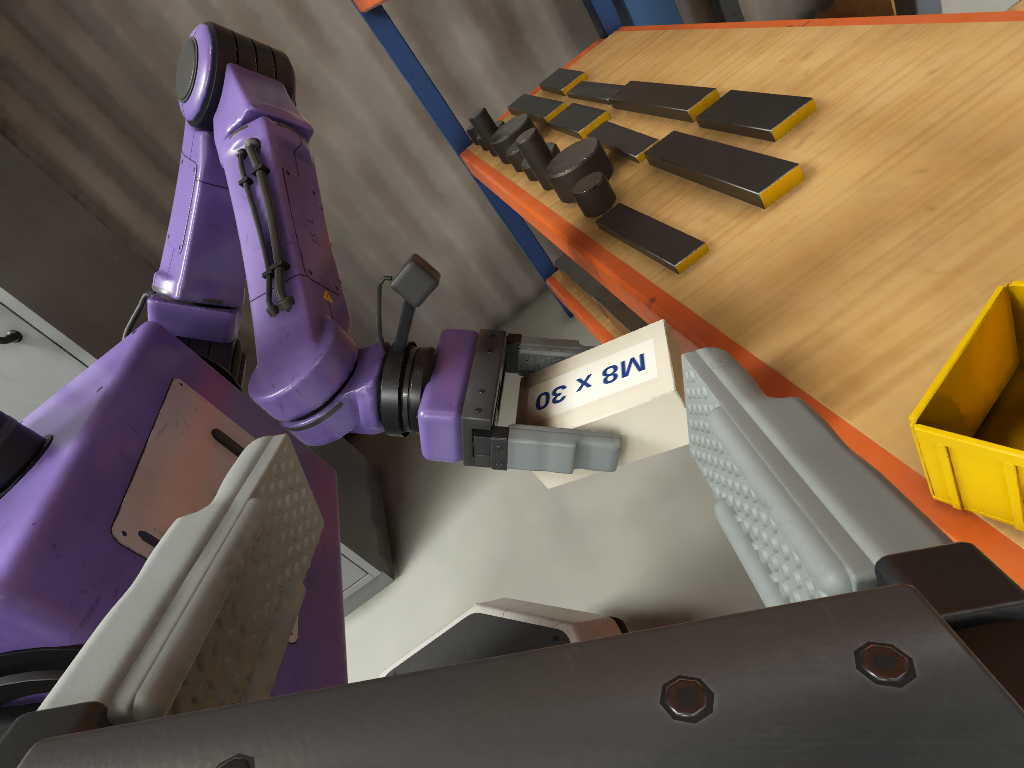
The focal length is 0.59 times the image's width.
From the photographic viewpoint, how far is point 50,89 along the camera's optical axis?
1.377m

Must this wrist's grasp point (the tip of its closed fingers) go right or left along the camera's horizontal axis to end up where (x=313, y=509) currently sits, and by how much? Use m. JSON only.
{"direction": "left", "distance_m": 0.045}

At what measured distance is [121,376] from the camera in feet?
1.502

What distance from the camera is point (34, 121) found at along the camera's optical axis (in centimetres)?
140.5

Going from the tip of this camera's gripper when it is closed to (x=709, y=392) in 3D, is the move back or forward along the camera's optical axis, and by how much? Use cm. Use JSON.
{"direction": "back", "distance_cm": 2.6}

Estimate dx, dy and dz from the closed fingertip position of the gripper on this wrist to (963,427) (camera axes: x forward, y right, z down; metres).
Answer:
(0.197, 0.260, 0.010)

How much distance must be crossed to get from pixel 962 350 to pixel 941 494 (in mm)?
81

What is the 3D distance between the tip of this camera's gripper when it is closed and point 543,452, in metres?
0.254

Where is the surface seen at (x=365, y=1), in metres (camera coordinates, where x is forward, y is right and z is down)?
(1.075, -0.255, -0.665)

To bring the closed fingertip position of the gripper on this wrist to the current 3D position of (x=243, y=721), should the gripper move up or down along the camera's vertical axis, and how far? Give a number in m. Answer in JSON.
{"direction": "down", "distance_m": 0.020}

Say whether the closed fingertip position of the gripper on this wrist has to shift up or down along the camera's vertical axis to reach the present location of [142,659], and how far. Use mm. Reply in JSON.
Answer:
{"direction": "down", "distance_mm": 25}

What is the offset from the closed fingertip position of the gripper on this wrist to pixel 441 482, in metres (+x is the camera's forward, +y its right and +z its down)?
(1.422, -0.175, 0.237)

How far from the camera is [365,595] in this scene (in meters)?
1.416

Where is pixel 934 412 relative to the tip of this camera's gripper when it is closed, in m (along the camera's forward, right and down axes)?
(0.172, 0.227, 0.001)

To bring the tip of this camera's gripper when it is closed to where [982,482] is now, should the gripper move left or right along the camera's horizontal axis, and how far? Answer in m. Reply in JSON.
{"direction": "right", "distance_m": 0.242}

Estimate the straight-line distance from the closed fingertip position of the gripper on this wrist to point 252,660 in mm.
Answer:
69

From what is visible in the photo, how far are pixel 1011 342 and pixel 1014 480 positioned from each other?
11.1 cm

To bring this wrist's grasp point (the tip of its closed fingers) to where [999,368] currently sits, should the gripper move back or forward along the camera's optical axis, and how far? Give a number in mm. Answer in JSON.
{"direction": "forward", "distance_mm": 206}

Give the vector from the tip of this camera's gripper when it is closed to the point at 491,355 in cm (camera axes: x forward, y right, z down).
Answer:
(29.2, -1.0, -3.5)

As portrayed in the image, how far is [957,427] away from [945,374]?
0.043 m
